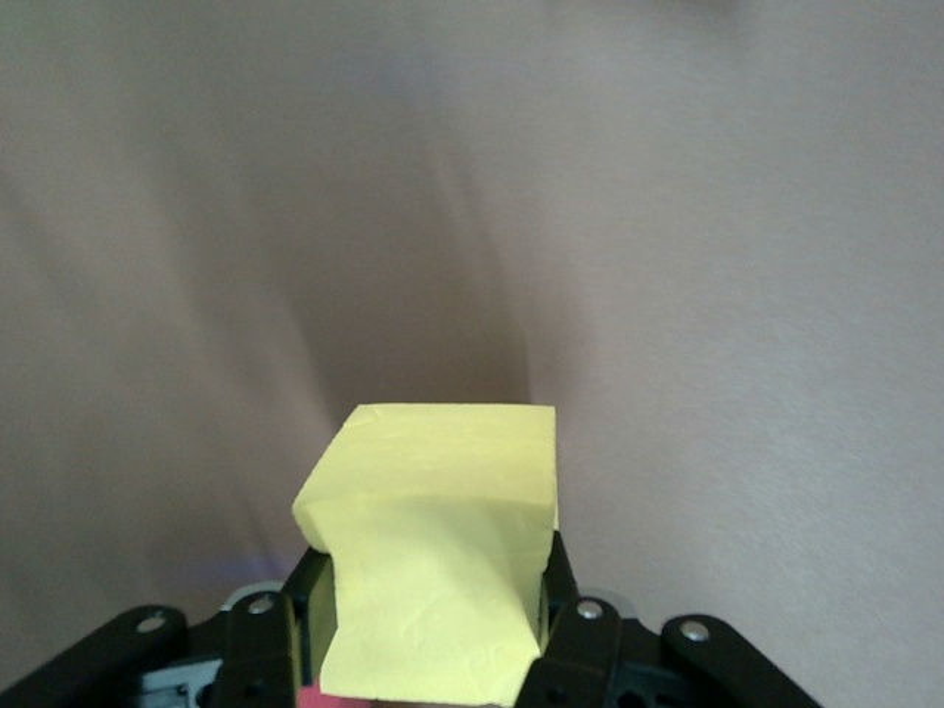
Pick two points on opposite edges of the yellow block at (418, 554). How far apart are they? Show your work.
True size ≈ 5.0 cm
Opposite edges: (332, 554), (547, 554)
Size in pixels = 547 - 332 = 215 px
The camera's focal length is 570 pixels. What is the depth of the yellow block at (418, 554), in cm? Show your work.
Distance from the camera = focal length * true size / size in pixels = 570 * 5.0 / 215 = 13.3 cm
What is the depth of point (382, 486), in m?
0.133
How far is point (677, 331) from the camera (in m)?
0.191
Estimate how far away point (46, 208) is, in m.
0.229
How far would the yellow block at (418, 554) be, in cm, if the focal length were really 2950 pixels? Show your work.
Distance from the camera = focal length * true size / size in pixels = 2950 * 5.0 / 215 = 68.6 cm
